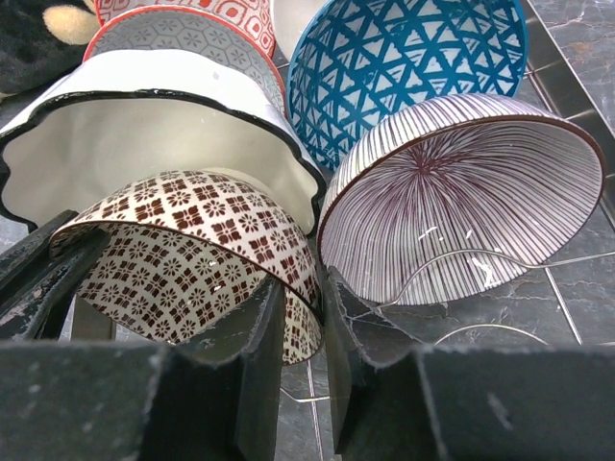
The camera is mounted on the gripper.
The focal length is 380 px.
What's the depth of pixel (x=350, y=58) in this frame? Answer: Roughly 0.217 m.
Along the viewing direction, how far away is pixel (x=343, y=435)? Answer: Roughly 0.075 m.
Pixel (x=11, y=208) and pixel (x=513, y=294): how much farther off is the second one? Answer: Roughly 0.063 m.
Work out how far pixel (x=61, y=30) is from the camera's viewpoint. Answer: Roughly 0.362 m.
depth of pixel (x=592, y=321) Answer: Roughly 0.201 m.
